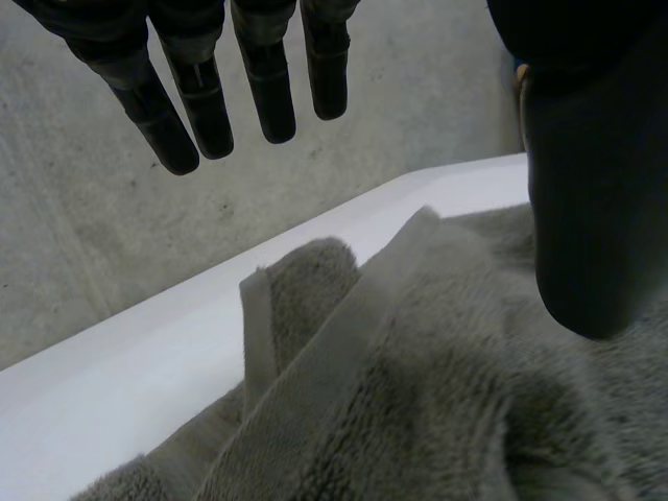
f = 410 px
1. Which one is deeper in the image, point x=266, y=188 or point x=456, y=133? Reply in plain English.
It would be point x=456, y=133.
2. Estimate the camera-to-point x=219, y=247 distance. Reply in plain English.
Point x=219, y=247 sits about 63.5 cm away.
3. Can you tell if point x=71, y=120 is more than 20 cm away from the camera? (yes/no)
Yes
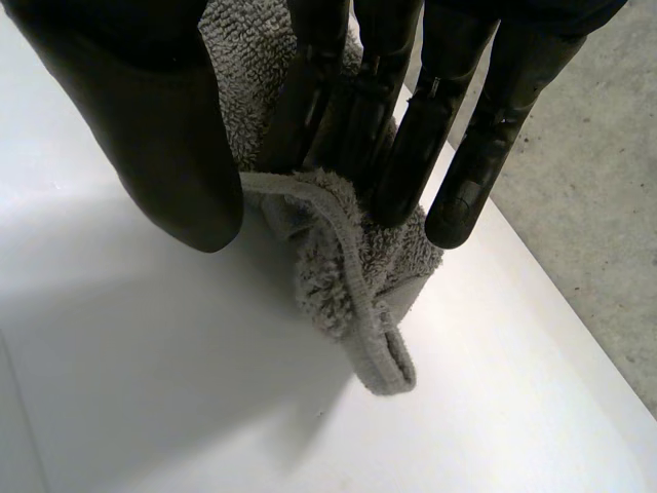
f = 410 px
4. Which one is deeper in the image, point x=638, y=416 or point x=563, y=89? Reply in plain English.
It would be point x=563, y=89.
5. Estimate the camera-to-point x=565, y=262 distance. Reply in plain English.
Point x=565, y=262 sits about 49.9 cm away.
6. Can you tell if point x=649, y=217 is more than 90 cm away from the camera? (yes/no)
No
